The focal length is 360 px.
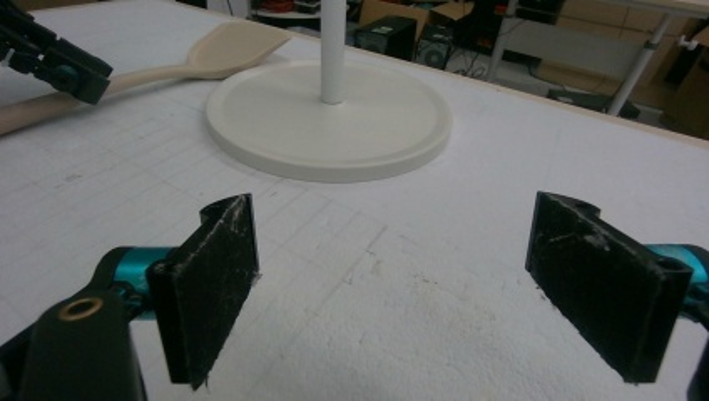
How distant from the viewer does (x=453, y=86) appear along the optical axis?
394 millimetres

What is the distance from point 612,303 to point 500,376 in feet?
0.31

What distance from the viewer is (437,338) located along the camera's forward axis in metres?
0.16

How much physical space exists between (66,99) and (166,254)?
0.956 ft

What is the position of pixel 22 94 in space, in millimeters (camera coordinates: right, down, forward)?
(-285, -91, 311)

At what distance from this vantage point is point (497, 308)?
0.575 feet

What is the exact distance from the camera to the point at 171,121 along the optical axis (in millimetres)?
293

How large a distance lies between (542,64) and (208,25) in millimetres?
2351

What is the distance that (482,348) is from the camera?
158mm

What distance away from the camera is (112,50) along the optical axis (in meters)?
0.41

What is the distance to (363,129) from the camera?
0.28 m

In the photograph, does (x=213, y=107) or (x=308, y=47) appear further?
(x=308, y=47)

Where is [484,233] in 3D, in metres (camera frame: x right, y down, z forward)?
(0.077, 0.020, 0.216)

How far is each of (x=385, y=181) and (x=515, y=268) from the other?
0.322 ft

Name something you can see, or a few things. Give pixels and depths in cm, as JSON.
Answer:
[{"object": "spatula", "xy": [226, 45], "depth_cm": 38.8}]

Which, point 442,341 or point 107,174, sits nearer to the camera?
point 442,341

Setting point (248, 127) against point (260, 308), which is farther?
point (248, 127)

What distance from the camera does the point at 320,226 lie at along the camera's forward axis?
211mm
